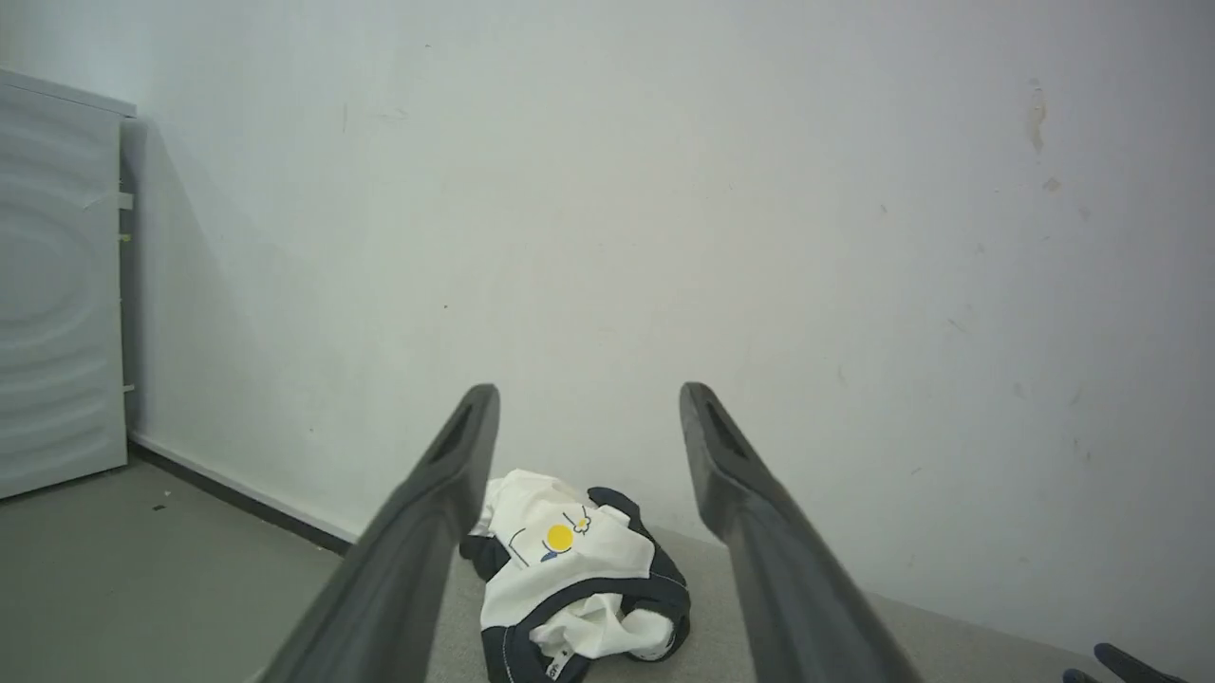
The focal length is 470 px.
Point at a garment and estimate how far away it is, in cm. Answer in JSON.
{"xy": [588, 600], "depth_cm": 35.2}
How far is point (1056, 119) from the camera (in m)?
0.498
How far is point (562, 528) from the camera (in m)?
0.414
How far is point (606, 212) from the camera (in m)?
0.686
